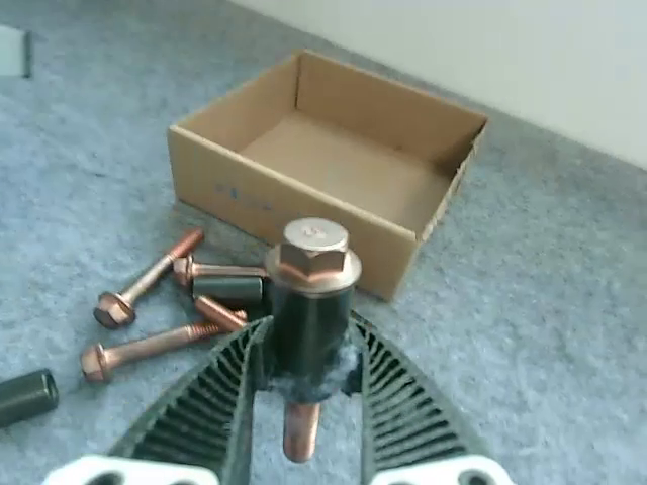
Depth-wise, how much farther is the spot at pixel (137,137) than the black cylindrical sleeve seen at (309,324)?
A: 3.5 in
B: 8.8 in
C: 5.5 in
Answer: B
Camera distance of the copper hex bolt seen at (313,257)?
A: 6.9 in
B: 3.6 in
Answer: B
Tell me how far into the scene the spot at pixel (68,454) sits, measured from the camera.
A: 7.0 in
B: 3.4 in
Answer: A
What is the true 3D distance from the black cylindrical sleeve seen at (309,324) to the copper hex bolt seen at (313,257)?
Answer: 0.7 in
